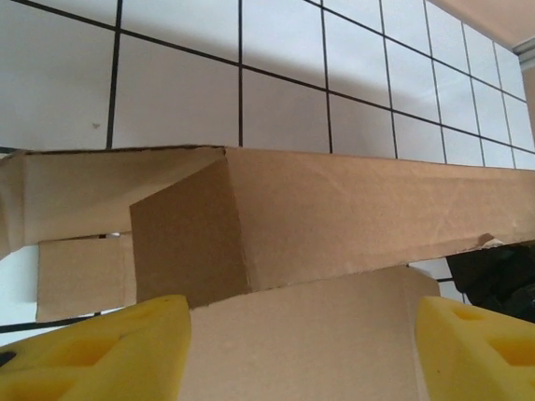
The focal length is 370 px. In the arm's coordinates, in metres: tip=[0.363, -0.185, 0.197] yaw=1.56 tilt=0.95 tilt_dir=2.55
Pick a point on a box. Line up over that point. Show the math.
Box: pixel (212, 224)
Going straight down, the gripper lands at: (125, 298)
Offset right in the image ≈ -0.010 m (measured parallel to the ground, though from here the point appears right of the landing spot)
Offset up in the image ≈ 0.027 m
Image right, in the arm's axes = (cos(yaw), sin(yaw)) = (cos(1.56), sin(1.56)) = (0.011, 1.000)
Image up, in the arm's axes = (-sin(yaw), cos(yaw)) = (-1.000, 0.011)
Move = offset right * image right + offset up * image up = -0.010 * (0.011, 1.000) + 0.027 * (-1.000, 0.011) = (-0.027, -0.010) m
Target = tip + move = (0.363, -0.185) + (-0.027, -0.010) = (0.336, -0.195) m
Length of the move = sqrt((-0.027)^2 + (-0.010)^2) = 0.029 m
Already lined up (within 0.02 m)? 0.029 >= 0.02, so no
